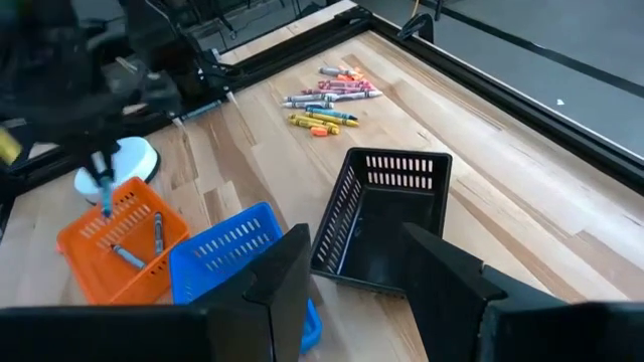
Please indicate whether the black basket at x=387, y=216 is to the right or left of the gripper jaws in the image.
Right.
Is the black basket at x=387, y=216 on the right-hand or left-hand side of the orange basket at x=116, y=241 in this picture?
Right.
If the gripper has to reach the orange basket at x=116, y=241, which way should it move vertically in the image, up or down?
Down.
